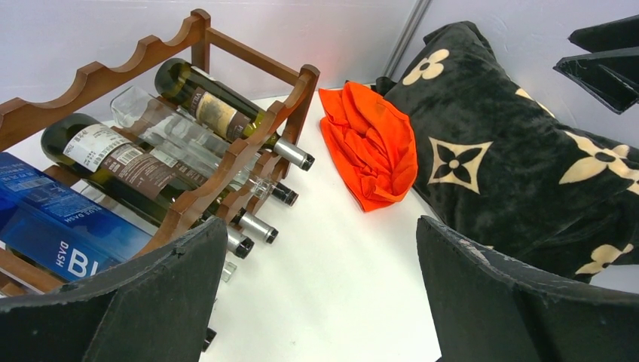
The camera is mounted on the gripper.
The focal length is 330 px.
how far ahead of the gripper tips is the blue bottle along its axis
About 0.091 meters.

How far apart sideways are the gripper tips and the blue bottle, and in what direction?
About 0.264 meters left.

